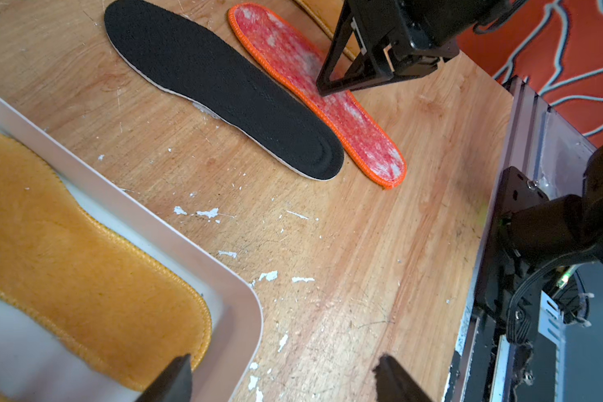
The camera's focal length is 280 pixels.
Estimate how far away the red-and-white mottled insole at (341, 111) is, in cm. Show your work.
Real size ~ 23.7 cm
Edge pixels: (239, 4), (404, 177)
Size in pixels = sqrt((404 - 239)**2 + (177 - 4)**2) = 239 px
Depth = focal length * real size / size in pixels = 280 * 23.7 / 239 = 27.8 cm
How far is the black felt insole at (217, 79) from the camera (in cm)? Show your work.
Real size ~ 23.8 cm
Edge pixels: (105, 11), (343, 155)
Size in pixels = sqrt((343 - 105)**2 + (155 - 11)**2) = 278 px
Depth = focal length * real size / size in pixels = 280 * 23.8 / 278 = 24.0 cm
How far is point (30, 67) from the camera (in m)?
0.200
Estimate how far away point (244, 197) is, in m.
0.223
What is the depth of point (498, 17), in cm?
19.0
